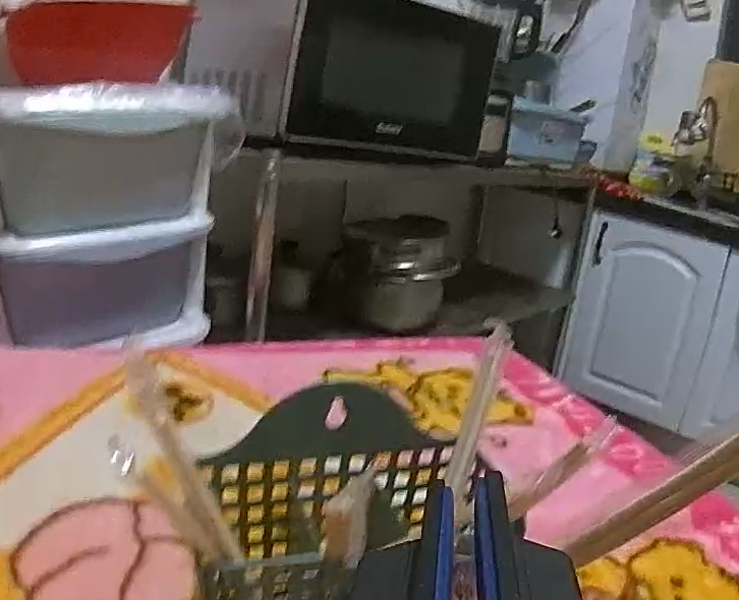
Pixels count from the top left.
nearer of the point at column 376, row 47 and the point at column 223, row 273: point at column 376, row 47
the point at column 478, row 259 observed depth (feet): 6.7
the point at column 13, row 498 z distance from camera (feet): 1.4
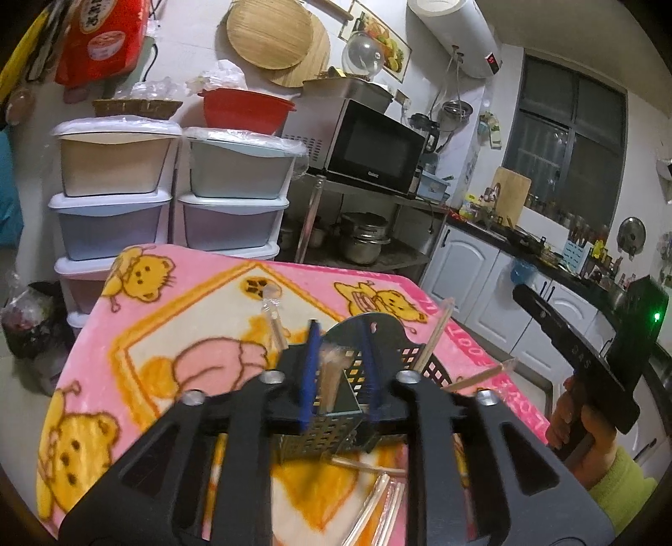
nearer of the point at column 222, row 374 and the point at column 411, row 151: point at column 222, row 374
the point at column 337, row 123 observed depth (feet): 2.4
the point at column 512, row 399 z distance from camera (feet): 1.3
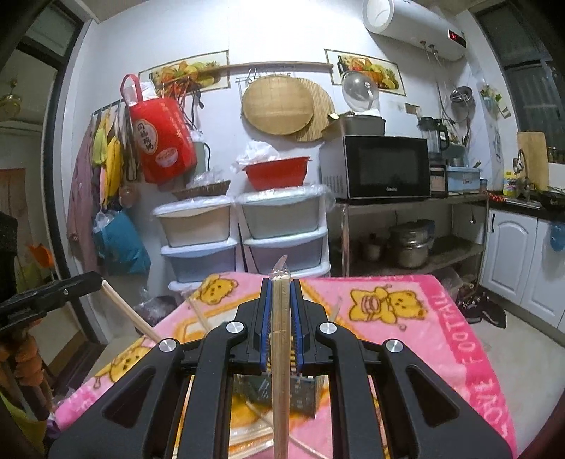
the point at column 205, row 82 observed depth (feet): 3.1
the point at column 144, row 317 z distance from camera (feet): 3.1
